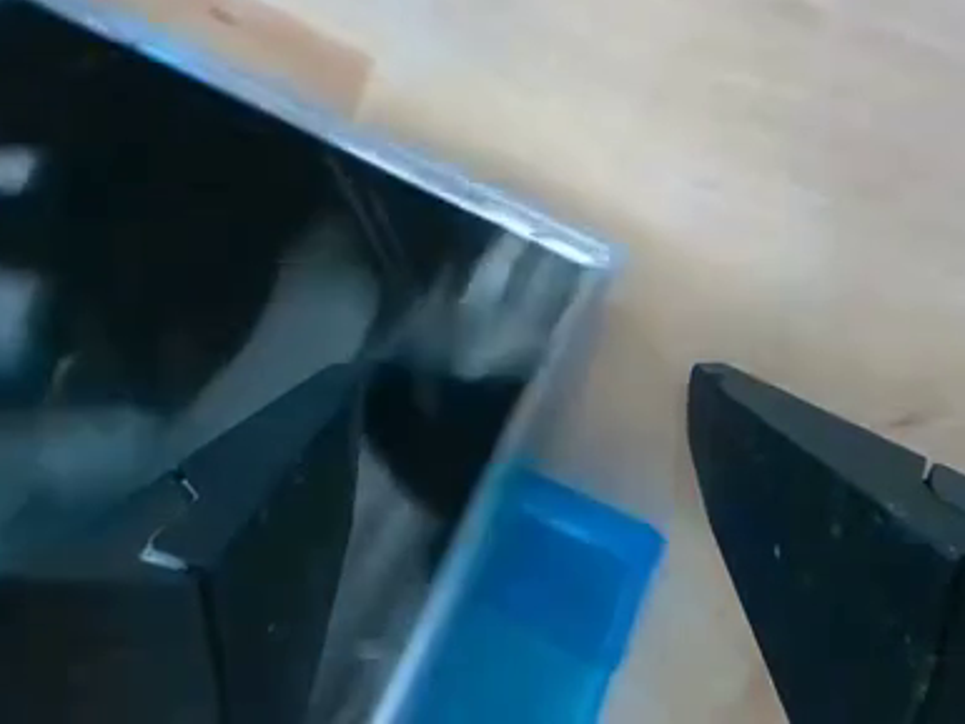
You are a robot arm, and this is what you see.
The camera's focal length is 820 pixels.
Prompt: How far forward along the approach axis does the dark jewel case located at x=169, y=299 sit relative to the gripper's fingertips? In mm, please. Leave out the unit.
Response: 33

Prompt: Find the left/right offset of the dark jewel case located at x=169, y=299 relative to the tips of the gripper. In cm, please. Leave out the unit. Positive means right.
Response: -6.1

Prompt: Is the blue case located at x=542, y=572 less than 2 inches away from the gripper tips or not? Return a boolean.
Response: True

